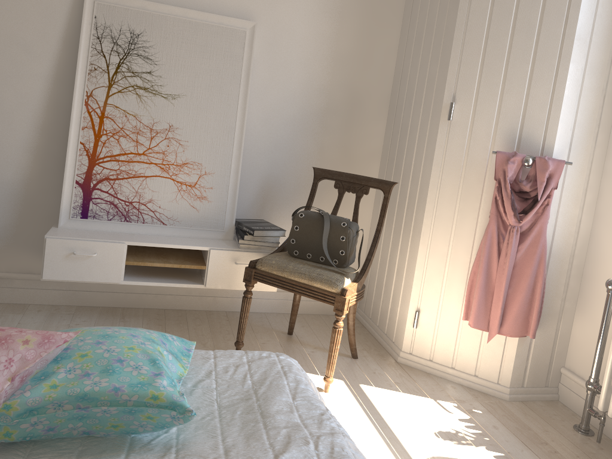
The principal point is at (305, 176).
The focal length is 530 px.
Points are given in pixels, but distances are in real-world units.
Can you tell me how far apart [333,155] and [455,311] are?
3.57 feet

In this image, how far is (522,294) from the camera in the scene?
2.33 metres

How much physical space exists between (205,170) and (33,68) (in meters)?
0.97

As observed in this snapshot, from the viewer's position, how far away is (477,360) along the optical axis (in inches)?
97.2

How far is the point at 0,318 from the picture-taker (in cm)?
250

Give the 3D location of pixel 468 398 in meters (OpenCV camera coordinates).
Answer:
(0.73, 0.99, 2.36)

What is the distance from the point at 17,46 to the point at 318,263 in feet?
5.84

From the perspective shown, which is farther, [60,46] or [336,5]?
[336,5]

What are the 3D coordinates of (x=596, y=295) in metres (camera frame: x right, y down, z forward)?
(1.29, 0.53, 2.35)

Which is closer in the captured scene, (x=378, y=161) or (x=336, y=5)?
(x=336, y=5)

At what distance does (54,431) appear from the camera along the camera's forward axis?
906 millimetres

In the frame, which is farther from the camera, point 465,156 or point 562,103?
point 465,156

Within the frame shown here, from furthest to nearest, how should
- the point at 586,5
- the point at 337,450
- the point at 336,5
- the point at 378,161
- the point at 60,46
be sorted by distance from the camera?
the point at 378,161 → the point at 336,5 → the point at 60,46 → the point at 586,5 → the point at 337,450

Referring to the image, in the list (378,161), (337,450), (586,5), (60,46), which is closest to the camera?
(337,450)

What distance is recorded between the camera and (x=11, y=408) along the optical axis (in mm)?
862

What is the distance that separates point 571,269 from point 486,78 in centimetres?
96

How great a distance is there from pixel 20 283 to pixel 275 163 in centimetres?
145

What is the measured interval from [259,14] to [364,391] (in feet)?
6.42

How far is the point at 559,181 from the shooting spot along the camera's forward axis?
91.6 inches

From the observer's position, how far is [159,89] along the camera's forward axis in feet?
8.79

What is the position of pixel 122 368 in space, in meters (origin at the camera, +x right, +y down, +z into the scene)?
(-0.33, 0.35, 0.95)

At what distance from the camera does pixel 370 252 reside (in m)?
2.49

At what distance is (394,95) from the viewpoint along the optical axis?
3.05 metres
